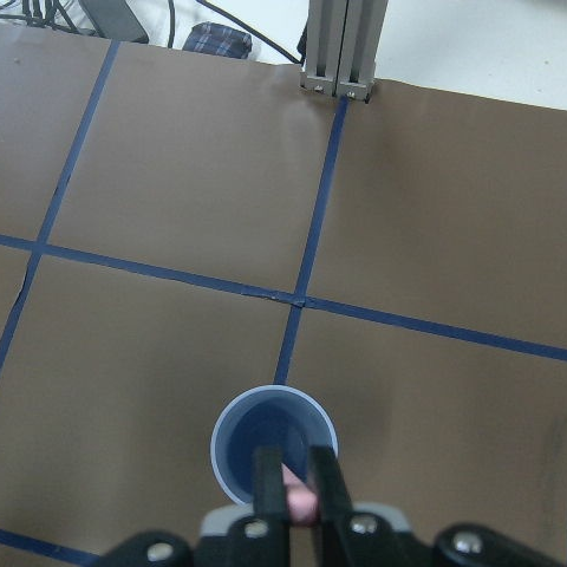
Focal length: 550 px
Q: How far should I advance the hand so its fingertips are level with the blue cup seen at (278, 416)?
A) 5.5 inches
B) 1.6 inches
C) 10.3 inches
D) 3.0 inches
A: C)
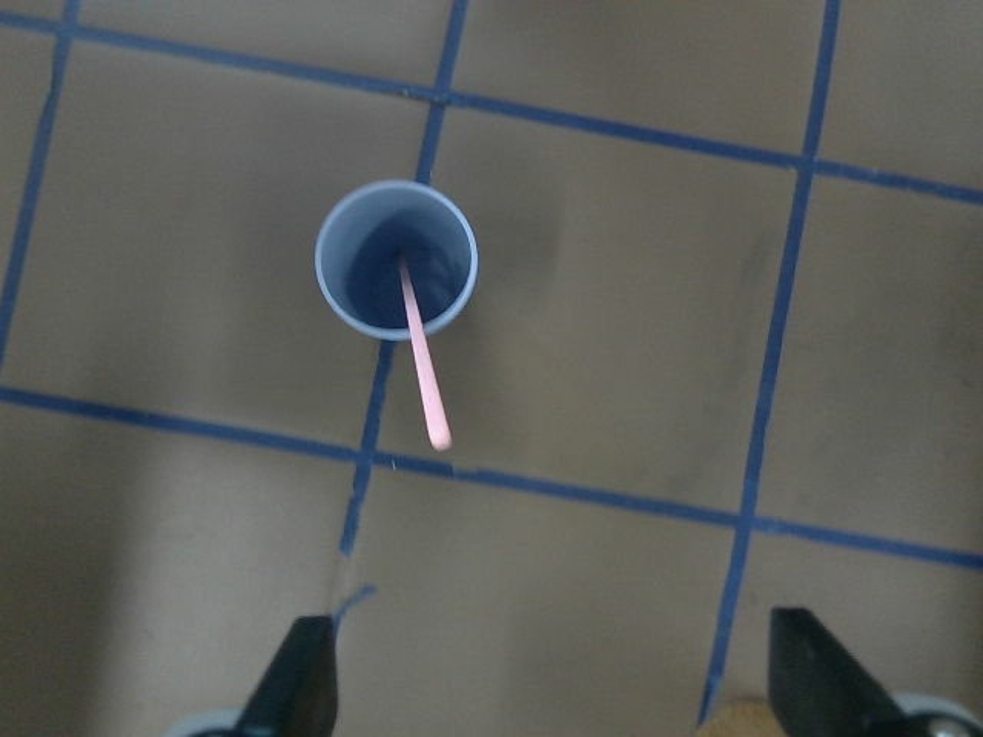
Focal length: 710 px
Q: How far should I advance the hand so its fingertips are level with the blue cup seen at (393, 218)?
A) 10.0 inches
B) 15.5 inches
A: A)
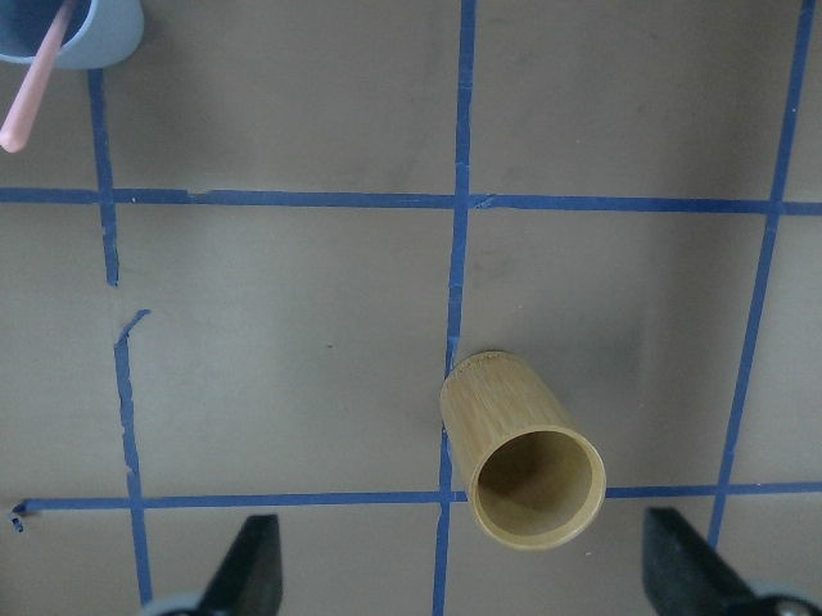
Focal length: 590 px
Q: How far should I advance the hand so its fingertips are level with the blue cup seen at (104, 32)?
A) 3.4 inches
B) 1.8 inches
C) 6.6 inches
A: C)
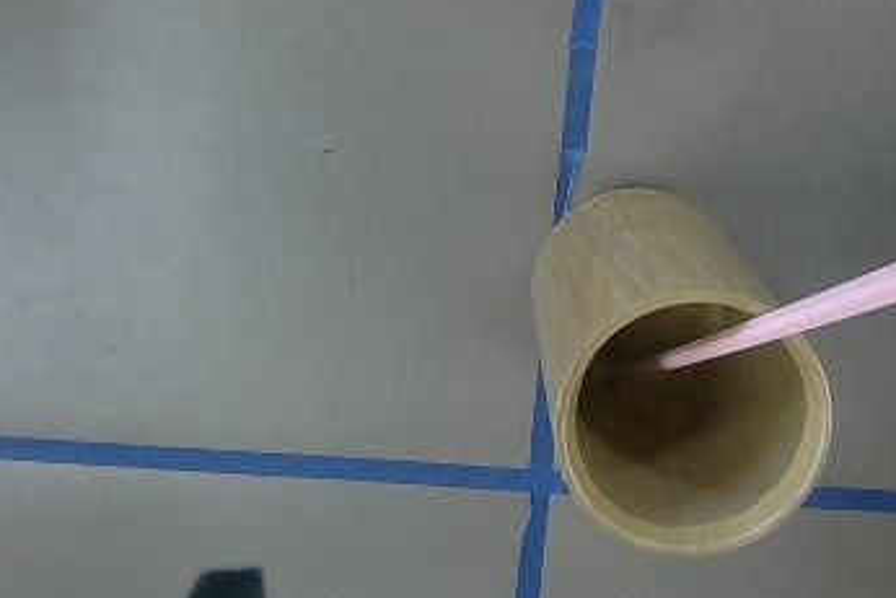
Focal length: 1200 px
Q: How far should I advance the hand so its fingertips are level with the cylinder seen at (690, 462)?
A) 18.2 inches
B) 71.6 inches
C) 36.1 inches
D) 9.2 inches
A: D)
